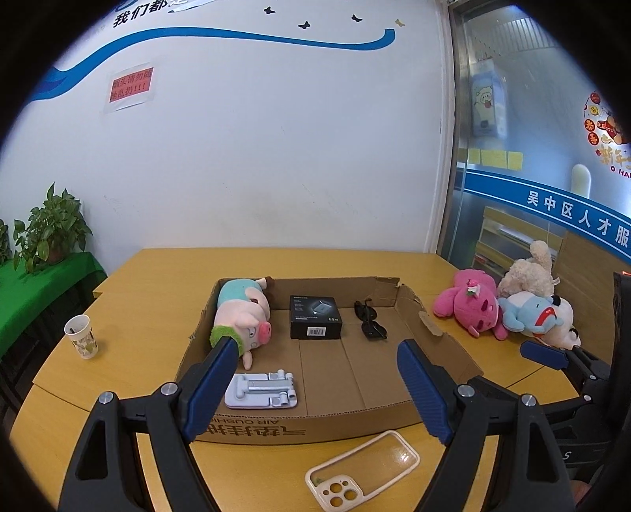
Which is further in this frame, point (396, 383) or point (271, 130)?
point (271, 130)

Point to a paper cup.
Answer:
[82, 337]

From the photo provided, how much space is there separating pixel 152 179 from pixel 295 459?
1.031m

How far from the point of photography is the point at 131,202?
77.6 centimetres

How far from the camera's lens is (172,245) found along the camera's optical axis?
0.899 metres

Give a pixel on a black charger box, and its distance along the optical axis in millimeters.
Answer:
(314,322), 462 millimeters

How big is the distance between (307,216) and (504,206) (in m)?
0.815

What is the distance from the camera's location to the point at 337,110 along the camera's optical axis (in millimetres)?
779

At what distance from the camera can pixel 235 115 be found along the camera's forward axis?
72.8cm

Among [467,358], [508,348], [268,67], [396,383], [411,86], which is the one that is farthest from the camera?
[411,86]

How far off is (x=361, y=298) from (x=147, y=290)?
1.963 ft

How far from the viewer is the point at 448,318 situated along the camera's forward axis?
590 millimetres

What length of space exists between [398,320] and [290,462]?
41.5 cm

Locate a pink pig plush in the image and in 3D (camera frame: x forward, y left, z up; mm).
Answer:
(243,321), at (365, 117, -77)

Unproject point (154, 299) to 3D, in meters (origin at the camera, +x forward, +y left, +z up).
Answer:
(0.541, 0.435, -0.070)

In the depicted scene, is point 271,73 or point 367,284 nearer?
point 367,284

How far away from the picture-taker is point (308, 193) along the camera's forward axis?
0.911 metres

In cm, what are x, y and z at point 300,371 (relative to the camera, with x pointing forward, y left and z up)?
(39.6, 2.9, -17.0)

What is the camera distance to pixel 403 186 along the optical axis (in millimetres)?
957

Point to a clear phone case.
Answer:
(361,473)

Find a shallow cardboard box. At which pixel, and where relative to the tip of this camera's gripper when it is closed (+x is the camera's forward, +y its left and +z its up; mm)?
(252, 427), offset (103, 75, -146)

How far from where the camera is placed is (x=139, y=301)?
0.516m

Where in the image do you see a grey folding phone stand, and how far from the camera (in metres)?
(260, 391), 0.324 metres
